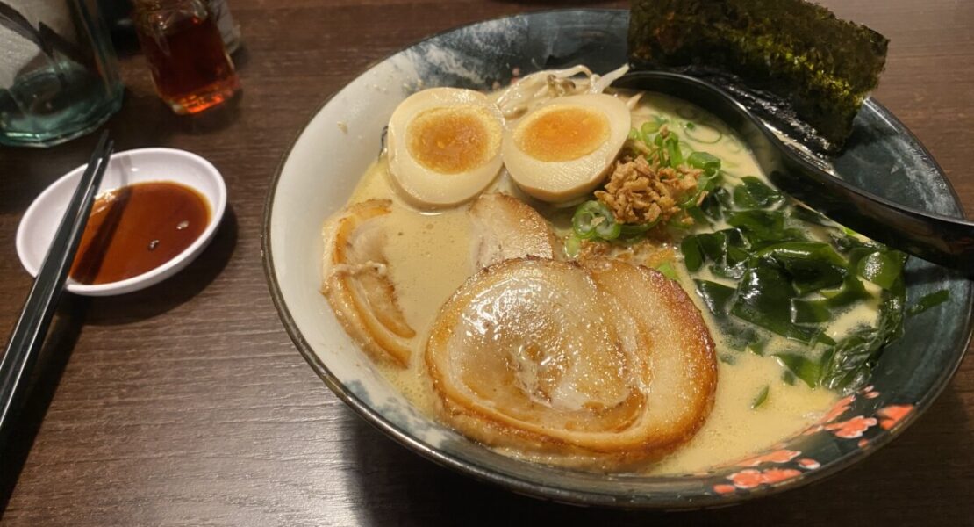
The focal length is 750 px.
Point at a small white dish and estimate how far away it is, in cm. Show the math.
Position in the image: (112, 179)
Endpoints: (17, 246), (221, 179)
Apparent span = sqrt((221 - 17)^2 + (246 - 179)^2) = 215 px
Actual span: about 9.0 cm
Distance = focal length * actual span / apparent span = 750 * 9.0 / 215 = 31.4 cm
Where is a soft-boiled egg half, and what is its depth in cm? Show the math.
Position in the image: (566, 145)
Endpoints: (512, 177), (627, 108)
Apparent span = sqrt((627 - 512)^2 + (177 - 108)^2) = 134 px
Actual span: about 4.8 cm
Distance = focal length * actual span / apparent span = 750 * 4.8 / 134 = 26.9 cm
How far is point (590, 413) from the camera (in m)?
0.196
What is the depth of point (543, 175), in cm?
26.0
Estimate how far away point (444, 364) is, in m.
0.205
